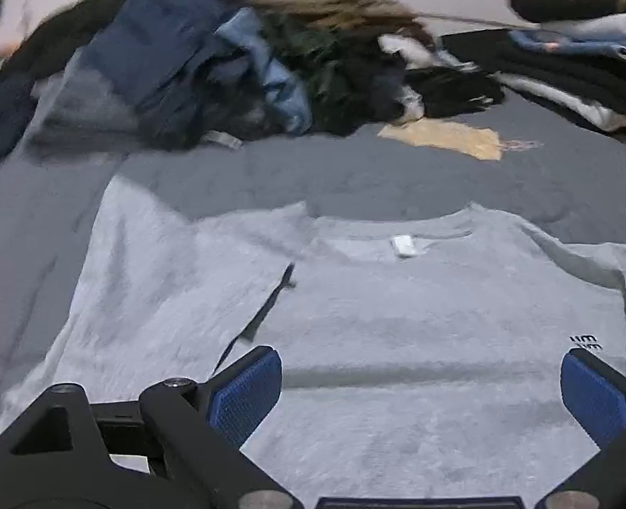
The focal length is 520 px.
distance camera to the point at (274, 246): 16.1 inches
the point at (174, 81)/the point at (593, 42) farther from lens: the point at (593, 42)
depth reading for the point at (541, 112): 39.5 inches
the point at (233, 330) observed depth: 12.1 inches
the point at (569, 259) camera distance: 15.7 inches
